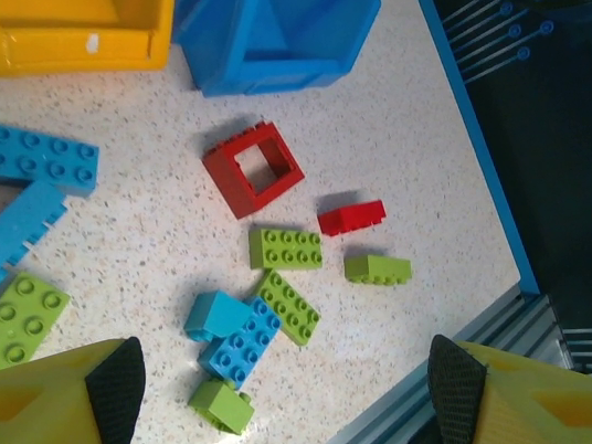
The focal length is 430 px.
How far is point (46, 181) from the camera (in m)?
0.261
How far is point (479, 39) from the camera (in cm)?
68.1
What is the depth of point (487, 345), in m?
0.554
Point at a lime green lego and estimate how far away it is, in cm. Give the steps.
Pixel: (229, 410)
Edge pixels: (200, 385), (247, 423)
Apparent size = √((247 − 200)² + (423 − 385)²) = 60 px
True size ≈ 4.1 cm
Distance from the camera = focal length × true size ÷ apparent size = 430 × 4.1 ÷ 60 = 29.4 cm
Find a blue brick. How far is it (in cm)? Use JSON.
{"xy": [20, 158], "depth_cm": 25.6}
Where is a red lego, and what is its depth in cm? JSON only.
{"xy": [245, 200], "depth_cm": 34.0}
